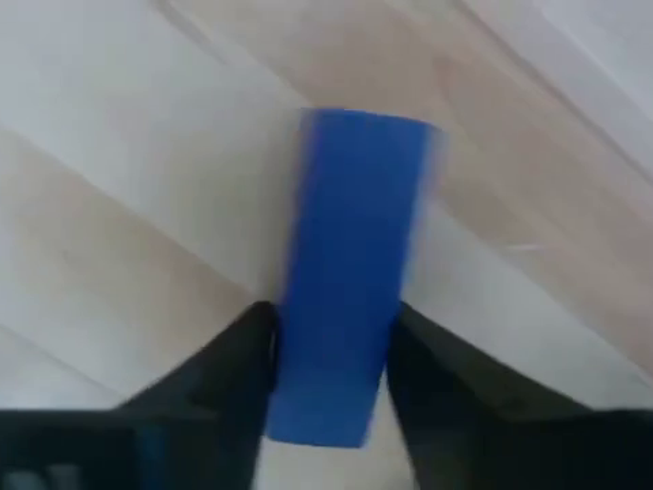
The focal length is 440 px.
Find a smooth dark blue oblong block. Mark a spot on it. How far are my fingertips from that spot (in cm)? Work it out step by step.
Where the fingertips would meet: at (328, 325), depth ~ 10.9 cm
Smooth dark blue oblong block: at (354, 266), depth ~ 8.9 cm
Ahead = object depth - fingertip depth = 8.9 - 10.9 = -2.0 cm
Right of the fingertips ~ 0.3 cm
Down from the fingertips ~ -1.5 cm
Distance = sqrt(ahead**2 + right**2 + down**2) = sqrt((-2.0)**2 + 0.3**2 + (-1.5)**2) = 2.5 cm
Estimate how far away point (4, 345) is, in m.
0.110
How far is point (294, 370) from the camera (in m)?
0.094
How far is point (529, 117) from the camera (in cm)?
9.4
